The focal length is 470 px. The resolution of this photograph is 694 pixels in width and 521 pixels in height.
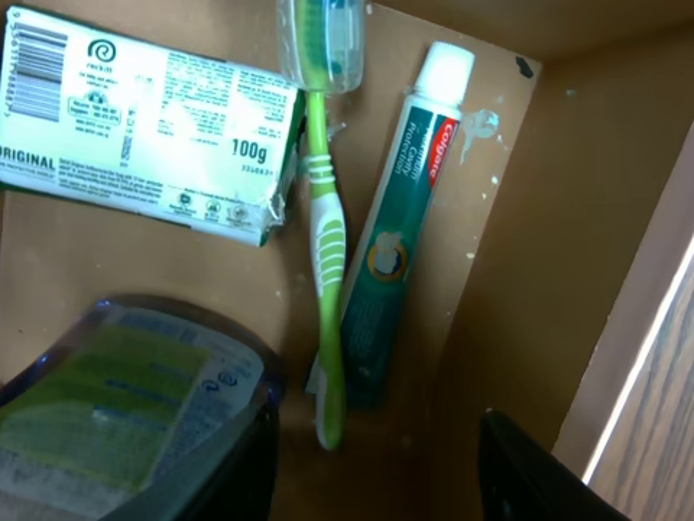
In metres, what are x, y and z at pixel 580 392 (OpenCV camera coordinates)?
(0.057, 0.032, 0.111)

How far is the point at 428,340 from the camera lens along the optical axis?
0.203m

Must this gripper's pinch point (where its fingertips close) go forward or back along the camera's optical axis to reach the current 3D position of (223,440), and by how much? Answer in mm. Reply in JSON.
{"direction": "back", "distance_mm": 19}

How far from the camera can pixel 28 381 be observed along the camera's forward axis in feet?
0.466

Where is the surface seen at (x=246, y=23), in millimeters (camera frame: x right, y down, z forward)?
(-35, -83, 167)

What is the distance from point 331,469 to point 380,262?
0.091 meters

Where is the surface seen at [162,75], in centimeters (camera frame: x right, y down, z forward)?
(-5.6, -5.6, 14.5)

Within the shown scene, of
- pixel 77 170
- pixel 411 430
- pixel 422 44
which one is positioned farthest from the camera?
pixel 411 430

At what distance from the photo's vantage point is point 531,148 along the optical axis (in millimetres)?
169

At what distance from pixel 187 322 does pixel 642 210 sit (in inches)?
6.05

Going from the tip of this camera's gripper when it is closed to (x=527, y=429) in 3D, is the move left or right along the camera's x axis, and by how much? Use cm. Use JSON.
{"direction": "right", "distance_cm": 4.6}

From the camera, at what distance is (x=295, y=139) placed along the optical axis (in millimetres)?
160

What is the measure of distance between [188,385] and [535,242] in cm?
12.1

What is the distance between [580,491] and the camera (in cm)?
6.0

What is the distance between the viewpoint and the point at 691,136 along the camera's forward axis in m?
0.093

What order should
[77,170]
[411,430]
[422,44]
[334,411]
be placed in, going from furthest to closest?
[411,430] > [334,411] > [422,44] > [77,170]

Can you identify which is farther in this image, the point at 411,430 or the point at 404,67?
the point at 411,430

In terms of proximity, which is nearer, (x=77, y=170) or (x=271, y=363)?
(x=77, y=170)

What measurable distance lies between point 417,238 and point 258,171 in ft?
0.210

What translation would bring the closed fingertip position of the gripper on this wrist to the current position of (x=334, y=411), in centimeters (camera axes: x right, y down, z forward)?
(-1.0, 2.8, 9.8)

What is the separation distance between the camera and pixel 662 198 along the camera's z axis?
0.098m

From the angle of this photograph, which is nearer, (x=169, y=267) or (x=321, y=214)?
(x=321, y=214)

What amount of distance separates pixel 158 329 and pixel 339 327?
0.065m

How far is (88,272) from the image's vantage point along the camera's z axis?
186 millimetres

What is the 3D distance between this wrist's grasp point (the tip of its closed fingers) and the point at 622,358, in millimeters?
58

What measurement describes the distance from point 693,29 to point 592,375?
0.082m

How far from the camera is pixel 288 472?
0.623 ft
